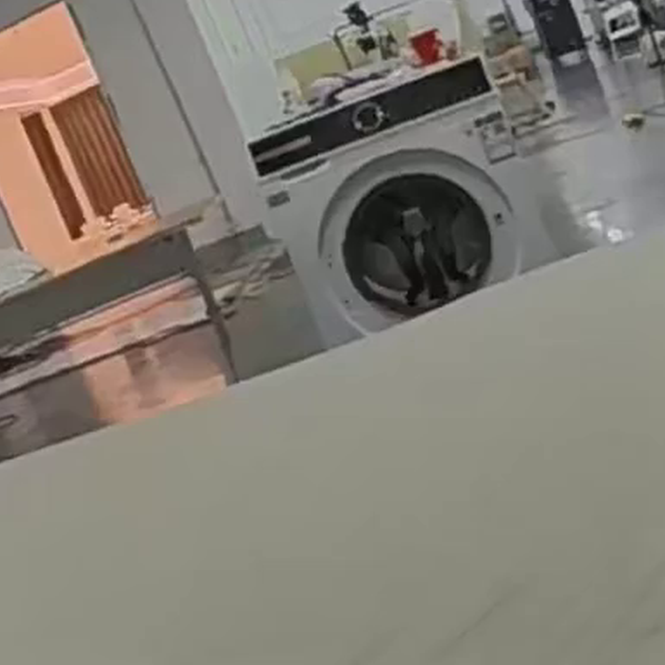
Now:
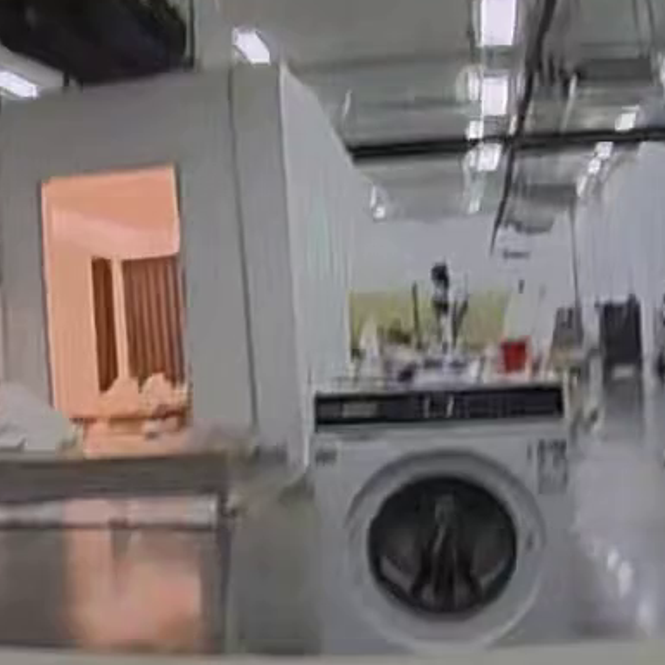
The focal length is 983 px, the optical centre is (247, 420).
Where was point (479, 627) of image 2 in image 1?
[465, 300]
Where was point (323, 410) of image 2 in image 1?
[262, 157]
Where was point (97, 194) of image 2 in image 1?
[0, 54]
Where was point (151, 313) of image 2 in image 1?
[94, 148]
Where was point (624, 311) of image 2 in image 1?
[553, 0]
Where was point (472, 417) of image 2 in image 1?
[404, 116]
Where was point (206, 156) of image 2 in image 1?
out of view
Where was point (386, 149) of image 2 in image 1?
out of view
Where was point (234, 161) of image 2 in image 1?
out of view
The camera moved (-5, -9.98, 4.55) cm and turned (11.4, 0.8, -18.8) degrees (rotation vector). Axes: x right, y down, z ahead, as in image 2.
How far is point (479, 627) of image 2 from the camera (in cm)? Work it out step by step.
Same point in image 1: (465, 300)
Lens distortion: too large to triangulate
Depth by eye ≈ 221.2 cm
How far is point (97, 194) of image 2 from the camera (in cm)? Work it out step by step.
Same point in image 1: (0, 54)
Lens distortion: too large to triangulate
Depth by eye ≈ 773.1 cm
